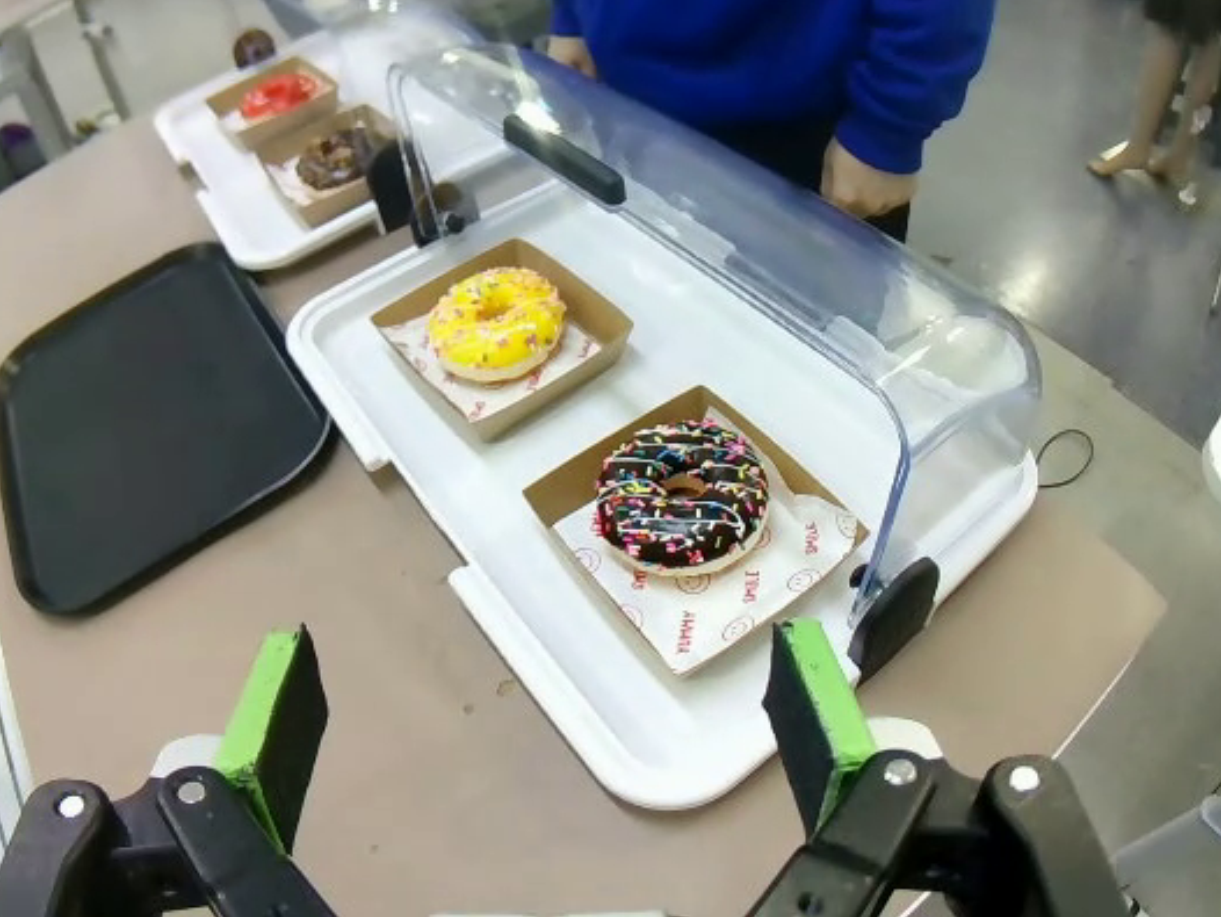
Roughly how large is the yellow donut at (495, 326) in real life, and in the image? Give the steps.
True span ≈ 9.2 cm
Edge pixels: (430, 325), (562, 325)
Span in pixels = 562 − 430 = 132 px
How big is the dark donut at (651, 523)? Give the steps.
True span ≈ 8.9 cm
Edge pixels: (600, 494), (767, 494)
Span in pixels = 767 − 600 = 167 px
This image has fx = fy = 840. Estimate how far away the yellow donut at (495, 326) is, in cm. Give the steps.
Depth = focal length × true span / span in pixels = 840 × 9.2 / 132 = 58.5 cm
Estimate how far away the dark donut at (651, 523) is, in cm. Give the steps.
Depth = focal length × true span / span in pixels = 840 × 8.9 / 167 = 44.8 cm
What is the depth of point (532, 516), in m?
0.483
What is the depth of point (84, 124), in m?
2.672
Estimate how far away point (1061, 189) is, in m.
1.986
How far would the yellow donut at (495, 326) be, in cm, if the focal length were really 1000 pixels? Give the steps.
Depth = focal length × true span / span in pixels = 1000 × 9.2 / 132 = 69.7 cm
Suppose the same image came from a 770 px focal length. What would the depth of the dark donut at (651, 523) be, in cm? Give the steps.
Depth = focal length × true span / span in pixels = 770 × 8.9 / 167 = 41.0 cm
